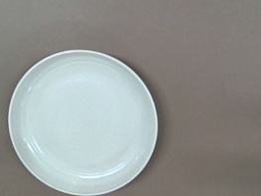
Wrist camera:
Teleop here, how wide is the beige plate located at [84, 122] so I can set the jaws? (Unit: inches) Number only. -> 7.9
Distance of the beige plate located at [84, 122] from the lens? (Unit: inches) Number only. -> 20.6
